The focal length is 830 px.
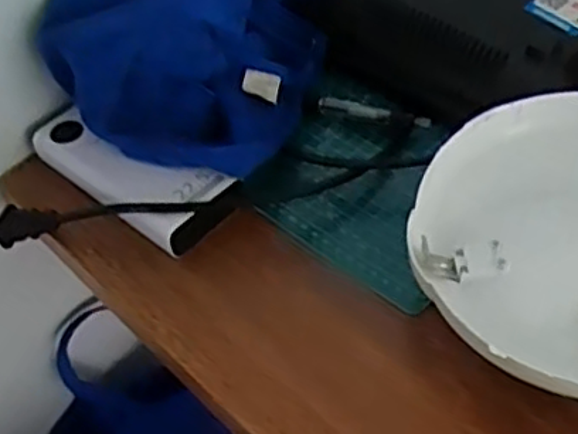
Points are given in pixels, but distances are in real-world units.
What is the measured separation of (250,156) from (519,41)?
0.197 metres

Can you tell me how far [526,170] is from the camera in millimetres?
490

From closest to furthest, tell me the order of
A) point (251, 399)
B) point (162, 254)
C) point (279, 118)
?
point (251, 399)
point (162, 254)
point (279, 118)

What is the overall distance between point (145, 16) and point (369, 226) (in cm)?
19.2

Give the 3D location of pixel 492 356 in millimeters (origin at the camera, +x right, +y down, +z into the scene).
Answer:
(103, 70, 408)

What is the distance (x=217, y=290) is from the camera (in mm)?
517

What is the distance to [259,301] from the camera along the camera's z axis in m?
0.508

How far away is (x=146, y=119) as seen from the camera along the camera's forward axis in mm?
553

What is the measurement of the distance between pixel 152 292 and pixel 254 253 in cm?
6.8

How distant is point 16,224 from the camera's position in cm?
57.1

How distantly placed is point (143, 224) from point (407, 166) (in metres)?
0.183

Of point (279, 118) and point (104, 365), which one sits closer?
point (279, 118)

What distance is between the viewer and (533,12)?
57.0cm

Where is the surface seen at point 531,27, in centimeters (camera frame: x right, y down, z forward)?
(16.7, -13.0, 56.0)

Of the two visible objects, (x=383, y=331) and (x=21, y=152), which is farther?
(x=21, y=152)

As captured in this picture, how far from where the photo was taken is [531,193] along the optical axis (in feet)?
1.586

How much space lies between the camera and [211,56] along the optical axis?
0.558 metres

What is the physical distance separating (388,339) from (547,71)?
21.1 centimetres

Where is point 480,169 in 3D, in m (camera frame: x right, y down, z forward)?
(0.116, -0.029, 0.491)

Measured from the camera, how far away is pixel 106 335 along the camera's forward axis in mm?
823

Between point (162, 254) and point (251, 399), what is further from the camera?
point (162, 254)

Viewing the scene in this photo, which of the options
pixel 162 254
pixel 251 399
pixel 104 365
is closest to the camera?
pixel 251 399

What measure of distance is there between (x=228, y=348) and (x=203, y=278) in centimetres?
5.5
